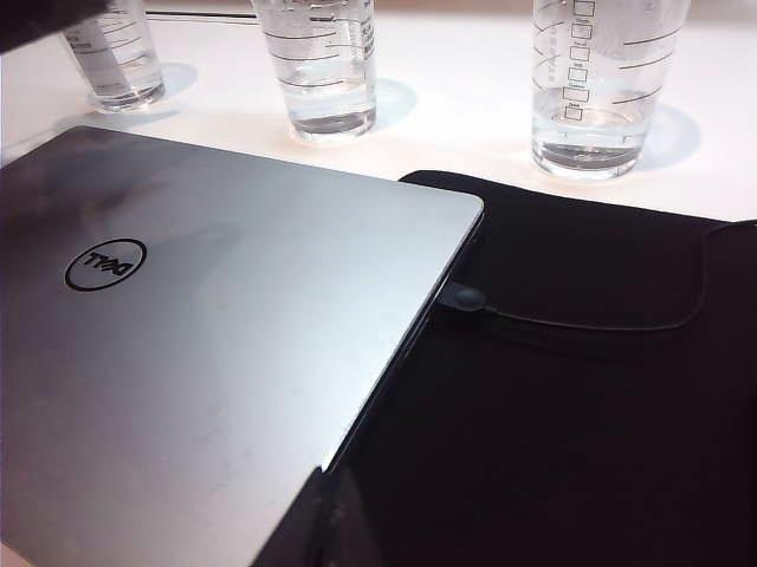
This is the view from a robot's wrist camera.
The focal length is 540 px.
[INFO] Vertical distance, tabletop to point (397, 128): 0 mm.
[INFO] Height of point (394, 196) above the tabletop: 27 mm.
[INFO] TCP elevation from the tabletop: 99 mm.
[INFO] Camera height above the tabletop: 190 mm.
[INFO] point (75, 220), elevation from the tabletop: 25 mm.
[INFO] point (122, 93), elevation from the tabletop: 17 mm.
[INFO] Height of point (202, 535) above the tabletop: 25 mm.
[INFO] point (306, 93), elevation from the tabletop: 40 mm.
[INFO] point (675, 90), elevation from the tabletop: 0 mm.
